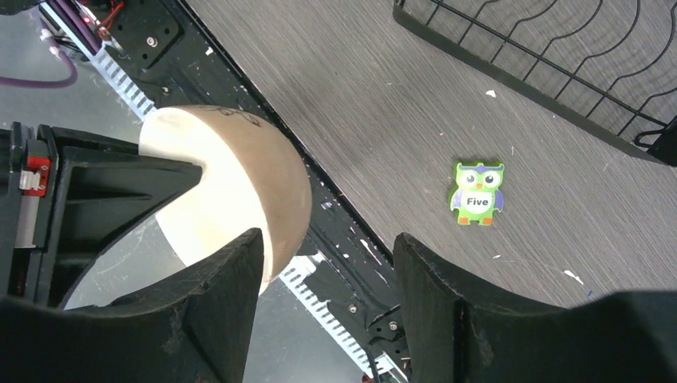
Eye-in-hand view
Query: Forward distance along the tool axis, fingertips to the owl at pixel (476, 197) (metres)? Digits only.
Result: 0.152
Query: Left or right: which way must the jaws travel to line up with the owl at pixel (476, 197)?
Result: right
